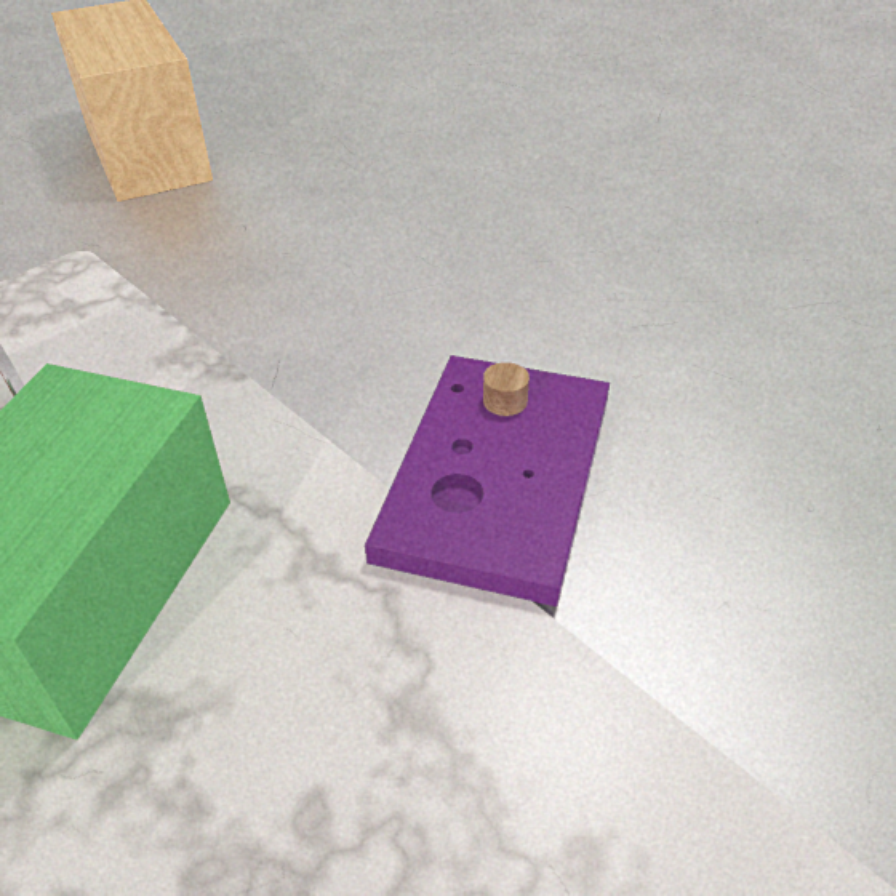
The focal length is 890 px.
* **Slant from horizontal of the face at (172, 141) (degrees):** 90
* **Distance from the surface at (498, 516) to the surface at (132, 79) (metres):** 0.301
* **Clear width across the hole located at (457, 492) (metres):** 0.018
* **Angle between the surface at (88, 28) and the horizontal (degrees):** 0
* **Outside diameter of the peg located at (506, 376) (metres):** 0.017
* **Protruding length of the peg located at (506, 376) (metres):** 0.012
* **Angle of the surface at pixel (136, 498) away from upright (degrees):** 0
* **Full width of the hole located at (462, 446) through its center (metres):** 0.008
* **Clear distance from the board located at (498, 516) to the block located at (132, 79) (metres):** 0.213
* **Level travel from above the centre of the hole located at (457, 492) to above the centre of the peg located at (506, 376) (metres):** 0.051
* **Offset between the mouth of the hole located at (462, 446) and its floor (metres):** 0.003
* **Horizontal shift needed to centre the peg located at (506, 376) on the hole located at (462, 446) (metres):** 0.030
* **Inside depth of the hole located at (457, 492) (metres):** 0.005
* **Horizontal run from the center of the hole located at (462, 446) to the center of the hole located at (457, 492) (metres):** 0.023
